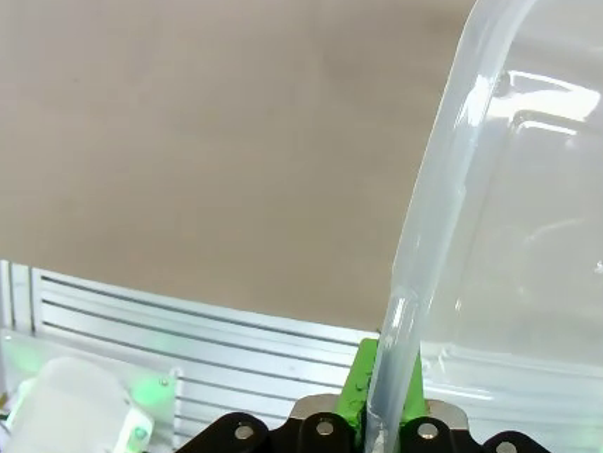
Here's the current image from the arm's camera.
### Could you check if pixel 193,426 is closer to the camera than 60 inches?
Yes

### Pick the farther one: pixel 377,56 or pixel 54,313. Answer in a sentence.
Pixel 54,313 is the farther one.

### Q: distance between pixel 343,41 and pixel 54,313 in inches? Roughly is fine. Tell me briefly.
About 18 inches apart.

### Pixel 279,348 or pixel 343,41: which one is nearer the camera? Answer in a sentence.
Pixel 343,41 is nearer.

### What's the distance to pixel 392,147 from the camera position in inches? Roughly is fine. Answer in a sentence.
Pixel 392,147 sits about 13 inches away.

